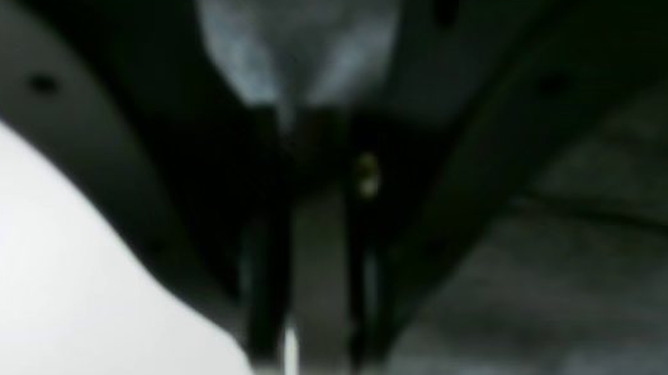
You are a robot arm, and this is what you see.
In the real scene, the spot at <38, 328> and the spot at <192, 355> are separated by 4.0cm, point to point.
The range from the camera to the spot at <38, 328> is 16.5cm.
Relative to the camera, the spot at <192, 355> sits at a depth of 16.2cm.
In this image, the depth of the spot at <303, 285> is roughly 9.5cm.
The depth at the spot at <261, 293> is 9.5cm.
The depth at the spot at <122, 264> is 16.4cm.
The spot at <89, 327> lies at roughly 16.4cm from the camera.
